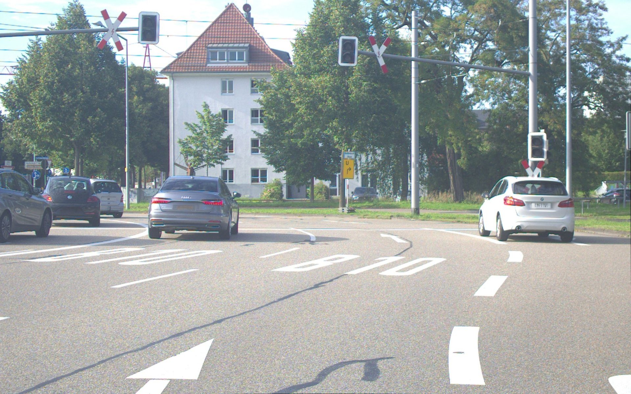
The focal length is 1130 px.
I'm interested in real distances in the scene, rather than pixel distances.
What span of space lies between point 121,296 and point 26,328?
9.22ft

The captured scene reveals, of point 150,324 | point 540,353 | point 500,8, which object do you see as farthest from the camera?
point 500,8

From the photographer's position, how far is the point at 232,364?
8990mm

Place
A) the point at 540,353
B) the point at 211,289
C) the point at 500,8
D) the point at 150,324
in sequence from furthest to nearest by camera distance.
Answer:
1. the point at 500,8
2. the point at 211,289
3. the point at 150,324
4. the point at 540,353

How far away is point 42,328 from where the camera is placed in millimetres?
10853

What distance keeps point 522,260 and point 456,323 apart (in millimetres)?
8977

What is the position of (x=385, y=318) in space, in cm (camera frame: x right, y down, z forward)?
(76, 130, 1176)

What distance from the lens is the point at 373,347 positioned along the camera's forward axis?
1006 cm

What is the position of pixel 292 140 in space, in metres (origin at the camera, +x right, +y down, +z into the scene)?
(-1.25, -3.16, 67.42)

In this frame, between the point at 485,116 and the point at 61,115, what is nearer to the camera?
the point at 485,116

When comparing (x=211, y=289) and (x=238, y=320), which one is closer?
(x=238, y=320)

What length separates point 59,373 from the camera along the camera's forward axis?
848cm

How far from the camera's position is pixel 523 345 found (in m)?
10.0

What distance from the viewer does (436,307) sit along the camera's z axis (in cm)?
1301

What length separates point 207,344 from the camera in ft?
33.0

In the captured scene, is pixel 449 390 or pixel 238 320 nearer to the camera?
pixel 449 390

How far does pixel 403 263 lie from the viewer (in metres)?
19.5

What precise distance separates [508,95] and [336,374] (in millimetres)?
59872

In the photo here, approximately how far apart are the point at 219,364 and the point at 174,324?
248cm

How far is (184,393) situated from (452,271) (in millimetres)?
10593

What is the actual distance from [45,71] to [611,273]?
51971 mm

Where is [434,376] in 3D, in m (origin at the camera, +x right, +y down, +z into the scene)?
(0.92, 1.39, 8.54)

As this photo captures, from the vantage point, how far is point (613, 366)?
30.1 ft
